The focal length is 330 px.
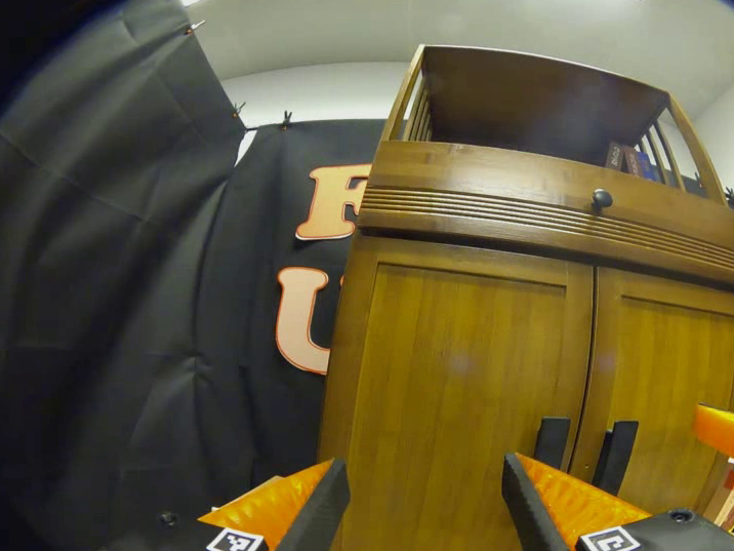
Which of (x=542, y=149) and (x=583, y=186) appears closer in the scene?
(x=583, y=186)

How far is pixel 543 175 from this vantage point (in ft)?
1.114

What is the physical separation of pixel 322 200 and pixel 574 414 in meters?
0.895

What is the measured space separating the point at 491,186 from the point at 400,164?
11.7 centimetres

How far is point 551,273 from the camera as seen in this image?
314 mm

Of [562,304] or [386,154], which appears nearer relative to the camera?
[562,304]

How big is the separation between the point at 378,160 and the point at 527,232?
21.1 cm

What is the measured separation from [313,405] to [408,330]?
596 millimetres

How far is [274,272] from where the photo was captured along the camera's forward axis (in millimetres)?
947

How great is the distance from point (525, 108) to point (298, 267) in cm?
76.3

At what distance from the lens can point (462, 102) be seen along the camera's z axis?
0.689m

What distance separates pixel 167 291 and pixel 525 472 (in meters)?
0.981

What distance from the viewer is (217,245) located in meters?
0.979

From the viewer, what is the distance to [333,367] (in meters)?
0.336

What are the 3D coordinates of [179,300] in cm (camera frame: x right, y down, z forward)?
(-55.9, 6.2, 86.1)

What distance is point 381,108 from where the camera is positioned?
1.177m

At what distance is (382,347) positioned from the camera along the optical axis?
0.332 metres

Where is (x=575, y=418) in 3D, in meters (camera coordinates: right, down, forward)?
(0.219, 0.169, 0.265)

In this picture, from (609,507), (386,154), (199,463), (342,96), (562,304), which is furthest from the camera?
(342,96)

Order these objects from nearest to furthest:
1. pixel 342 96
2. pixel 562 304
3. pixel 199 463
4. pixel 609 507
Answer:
pixel 609 507
pixel 562 304
pixel 199 463
pixel 342 96

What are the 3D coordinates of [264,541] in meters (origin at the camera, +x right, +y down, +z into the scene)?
(-0.034, 0.082, 0.060)

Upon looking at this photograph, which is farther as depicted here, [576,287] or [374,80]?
[374,80]

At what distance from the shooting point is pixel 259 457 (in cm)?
81.9
